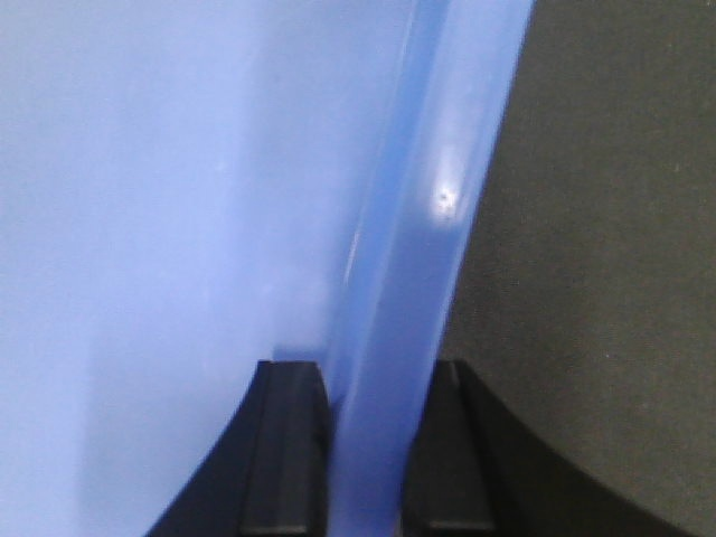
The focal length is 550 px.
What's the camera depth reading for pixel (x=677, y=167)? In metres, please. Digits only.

0.350

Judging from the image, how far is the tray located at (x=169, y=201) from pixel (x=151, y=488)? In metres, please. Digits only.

0.076

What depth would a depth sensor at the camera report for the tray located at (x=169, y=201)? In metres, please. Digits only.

0.139

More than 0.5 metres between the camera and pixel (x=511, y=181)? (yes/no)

No.

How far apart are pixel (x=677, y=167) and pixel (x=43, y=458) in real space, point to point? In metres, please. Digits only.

0.365

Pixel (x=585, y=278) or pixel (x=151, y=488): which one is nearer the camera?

pixel (x=151, y=488)

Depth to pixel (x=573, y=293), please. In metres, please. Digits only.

0.310

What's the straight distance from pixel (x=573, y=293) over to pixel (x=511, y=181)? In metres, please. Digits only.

0.072

